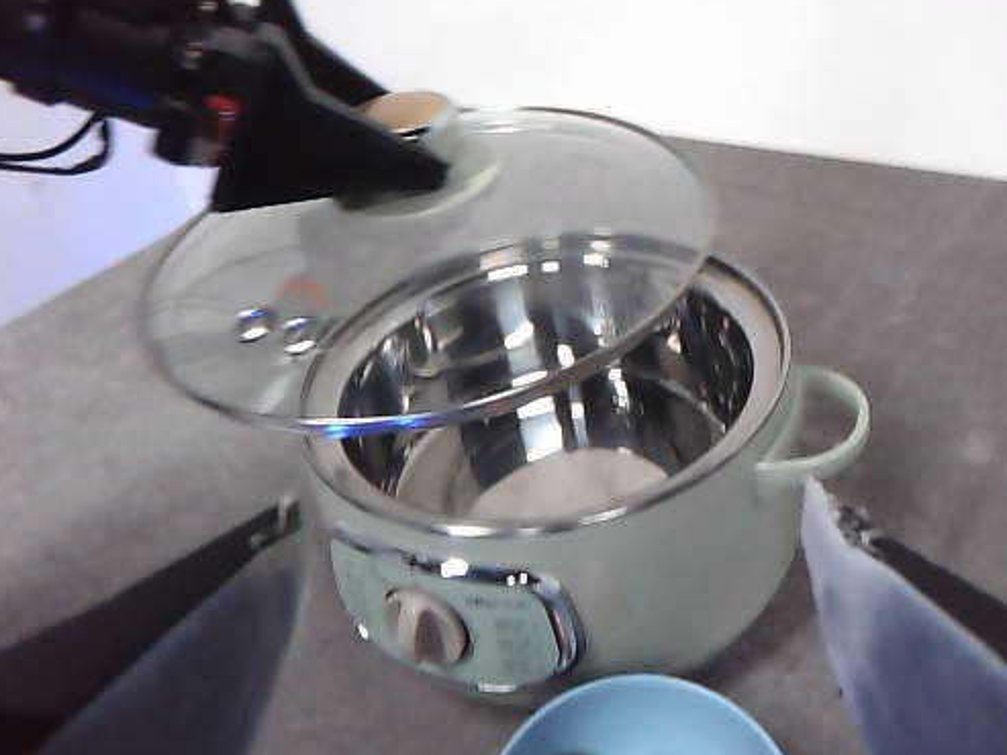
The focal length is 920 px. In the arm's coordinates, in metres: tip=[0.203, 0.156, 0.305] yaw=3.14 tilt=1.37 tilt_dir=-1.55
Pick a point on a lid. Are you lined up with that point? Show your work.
Lid: at (497, 286)
Going straight down, the gripper lands: below the image
Gap right in the image ≈ -0.046 m
Gap up in the image ≈ 0.317 m
Image right, in the arm's axes = (cos(yaw), sin(yaw)) = (cos(3.14), sin(3.14)) = (-1.000, 0.002)
Image up, in the arm's axes = (-sin(yaw), cos(yaw)) = (-0.002, -1.000)
Move = gap right × image right + gap up × image up = -0.046 × (-1.000, 0.002) + 0.317 × (-0.002, -1.000) = (0.045, -0.317) m
Goal = tip + move = (0.203, 0.156) + (0.045, -0.317) = (0.248, -0.161) m
Length of the move = √(0.045² + (-0.317)²) = 0.320 m
Lined up (within 0.02 m)? 0.320 ≥ 0.02, so no
